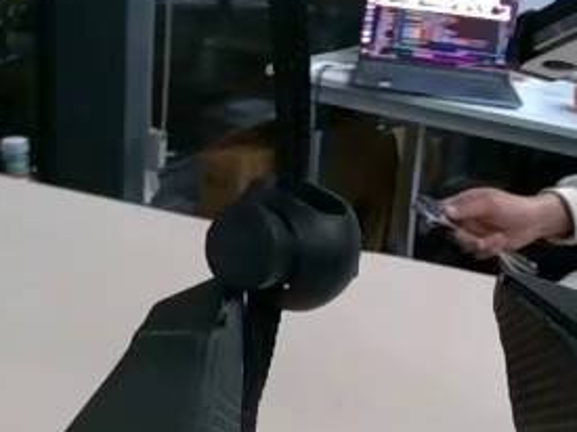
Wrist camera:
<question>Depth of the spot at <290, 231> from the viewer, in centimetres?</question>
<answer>10.6 cm.</answer>
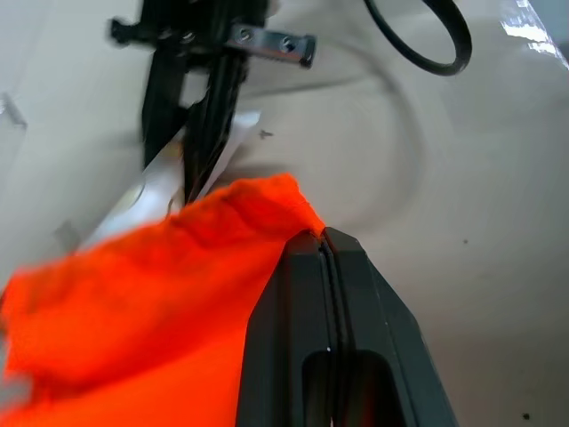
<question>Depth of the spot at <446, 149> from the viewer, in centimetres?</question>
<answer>17.2 cm.</answer>
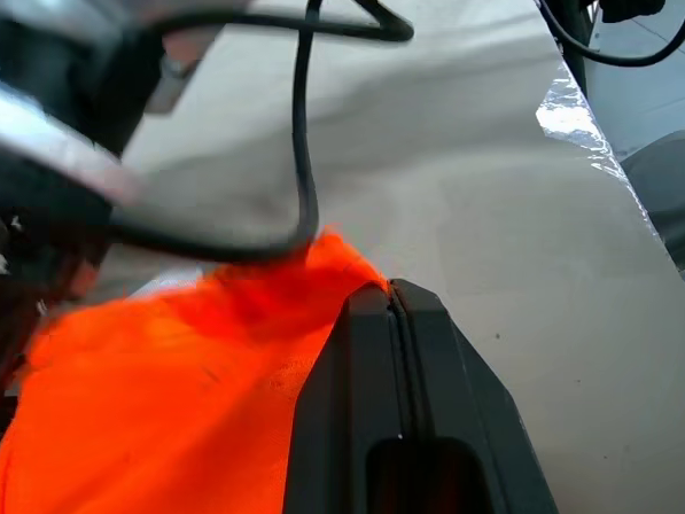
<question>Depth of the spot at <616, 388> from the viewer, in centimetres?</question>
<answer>11.6 cm.</answer>
